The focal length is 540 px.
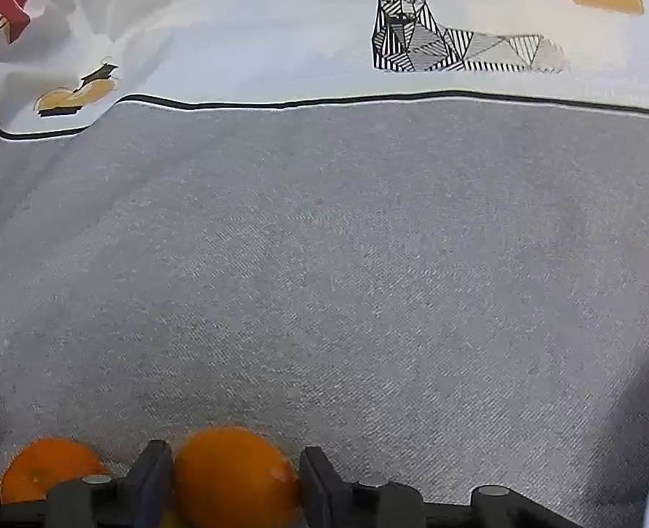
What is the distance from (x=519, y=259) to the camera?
219 mm

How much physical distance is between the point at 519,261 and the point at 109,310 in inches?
6.92

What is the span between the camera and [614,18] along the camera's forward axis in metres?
0.325

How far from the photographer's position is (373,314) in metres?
0.210

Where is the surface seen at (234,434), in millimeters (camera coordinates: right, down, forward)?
(-23, 44, 136)

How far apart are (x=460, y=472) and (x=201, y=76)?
0.261m

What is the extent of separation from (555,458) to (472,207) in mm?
115

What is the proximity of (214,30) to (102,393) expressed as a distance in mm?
261

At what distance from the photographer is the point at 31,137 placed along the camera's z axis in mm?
318

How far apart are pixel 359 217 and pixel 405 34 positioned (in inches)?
6.58

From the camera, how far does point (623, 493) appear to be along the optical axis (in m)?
0.158

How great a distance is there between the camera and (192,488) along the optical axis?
0.125 metres

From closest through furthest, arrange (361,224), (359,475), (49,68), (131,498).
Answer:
(131,498)
(359,475)
(361,224)
(49,68)

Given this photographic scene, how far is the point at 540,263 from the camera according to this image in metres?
0.217

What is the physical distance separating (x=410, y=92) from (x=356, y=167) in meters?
0.068

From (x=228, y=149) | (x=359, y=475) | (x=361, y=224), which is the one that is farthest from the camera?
(x=228, y=149)

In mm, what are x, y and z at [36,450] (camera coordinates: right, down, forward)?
(-96, 62, 157)

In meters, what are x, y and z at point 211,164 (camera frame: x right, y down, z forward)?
(-0.056, -0.051, 0.270)

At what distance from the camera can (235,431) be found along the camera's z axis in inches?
5.39

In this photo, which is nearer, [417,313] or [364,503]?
[364,503]

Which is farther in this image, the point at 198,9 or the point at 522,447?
the point at 198,9

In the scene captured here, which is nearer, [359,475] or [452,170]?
[359,475]

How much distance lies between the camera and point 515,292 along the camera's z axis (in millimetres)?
210
